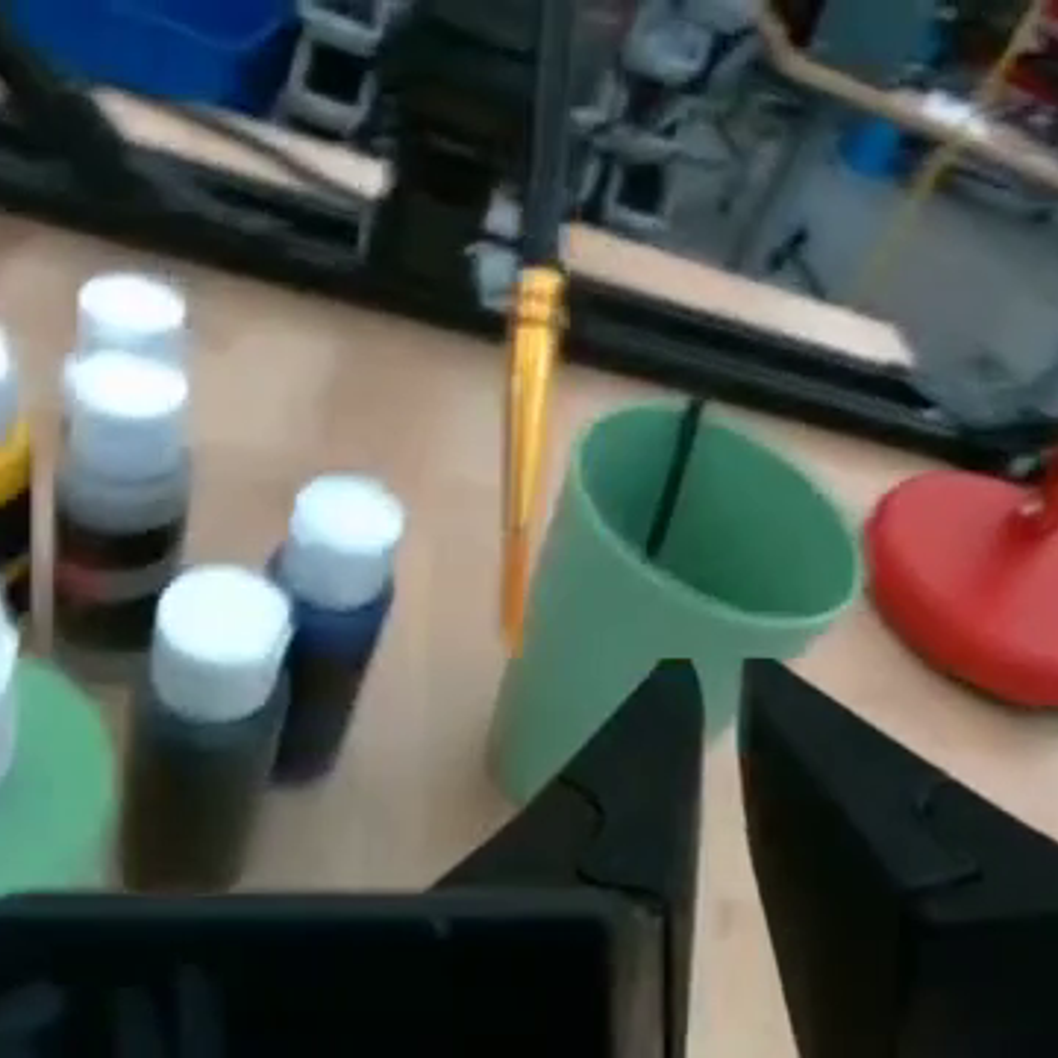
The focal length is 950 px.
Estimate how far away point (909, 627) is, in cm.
44.4
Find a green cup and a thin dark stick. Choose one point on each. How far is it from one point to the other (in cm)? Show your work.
Green cup: pixel (750, 583), depth ≈ 29.2 cm
Thin dark stick: pixel (697, 407), depth ≈ 27.8 cm
Offset across the image ≈ 5.5 cm
Depth offset = 29.2 − 27.8 = 1.4 cm
Total distance = √(offset across the image² + depth offset²) = √(5.5² + 1.4²) = 5.7 cm
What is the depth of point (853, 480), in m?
0.544
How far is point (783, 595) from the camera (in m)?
0.282
